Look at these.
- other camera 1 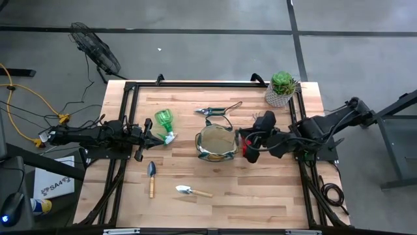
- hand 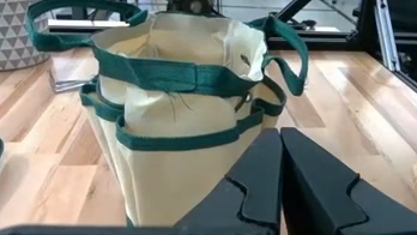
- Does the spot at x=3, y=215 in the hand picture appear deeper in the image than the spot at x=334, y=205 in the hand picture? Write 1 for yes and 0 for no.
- 1
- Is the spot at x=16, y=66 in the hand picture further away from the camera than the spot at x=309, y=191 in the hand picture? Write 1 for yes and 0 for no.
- 1
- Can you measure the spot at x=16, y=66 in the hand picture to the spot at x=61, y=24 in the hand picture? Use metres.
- Around 0.184 meters.
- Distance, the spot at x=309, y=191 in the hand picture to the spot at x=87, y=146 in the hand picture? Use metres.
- Around 0.405 meters.
